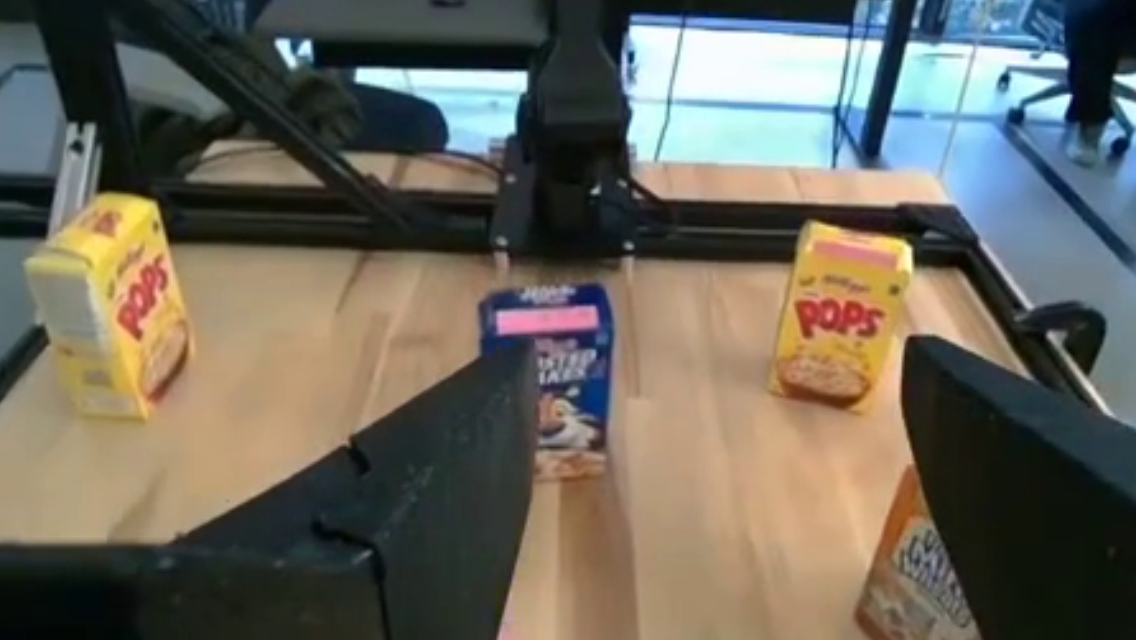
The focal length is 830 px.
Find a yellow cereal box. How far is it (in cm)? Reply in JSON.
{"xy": [103, 274], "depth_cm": 47.3}
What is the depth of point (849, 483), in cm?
53.6
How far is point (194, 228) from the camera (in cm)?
69.5
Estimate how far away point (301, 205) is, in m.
0.732
